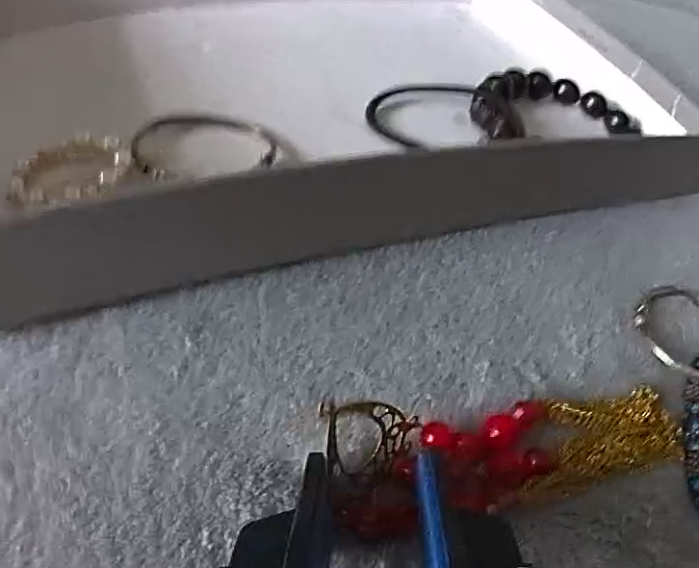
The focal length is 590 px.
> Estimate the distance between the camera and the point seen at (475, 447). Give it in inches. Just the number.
5.2
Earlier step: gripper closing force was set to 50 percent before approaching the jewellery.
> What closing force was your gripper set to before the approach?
50 percent
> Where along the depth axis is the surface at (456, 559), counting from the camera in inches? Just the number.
3.2
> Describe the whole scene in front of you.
A shallow, light-coloured box holding several bracelets sits on a fuzzy grey surface. In front of it, your gripper is at a piece of jewellery with red beads and gold chains, and a silver-coloured ring-shaped piece is at the right edge.
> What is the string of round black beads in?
The shallow white box
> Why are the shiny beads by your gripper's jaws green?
They aren't green; the beads by your gripper's jaws are red.
